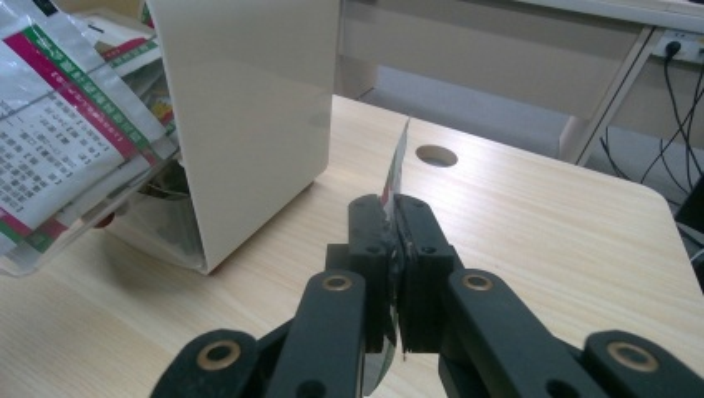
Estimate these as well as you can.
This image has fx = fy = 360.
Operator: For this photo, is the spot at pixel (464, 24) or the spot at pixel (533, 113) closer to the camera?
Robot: The spot at pixel (464, 24).
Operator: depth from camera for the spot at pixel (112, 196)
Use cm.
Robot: 16.4 centimetres.
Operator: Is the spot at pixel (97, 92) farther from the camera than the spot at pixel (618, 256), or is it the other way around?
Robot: The spot at pixel (618, 256).
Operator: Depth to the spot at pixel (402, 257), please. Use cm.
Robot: 8.4 centimetres.
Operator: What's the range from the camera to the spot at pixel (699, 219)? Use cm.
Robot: 115.4 centimetres.
